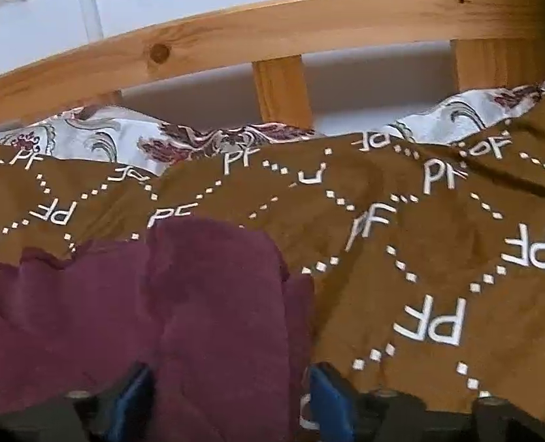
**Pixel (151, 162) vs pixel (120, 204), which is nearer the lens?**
Pixel (120, 204)

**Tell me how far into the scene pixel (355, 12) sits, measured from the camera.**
Approx. 40.3cm

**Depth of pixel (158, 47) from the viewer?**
Approx. 43.5cm

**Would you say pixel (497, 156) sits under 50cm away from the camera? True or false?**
True

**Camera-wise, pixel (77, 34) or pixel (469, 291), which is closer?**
Pixel (469, 291)

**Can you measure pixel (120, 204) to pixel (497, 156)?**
Approx. 27.0cm

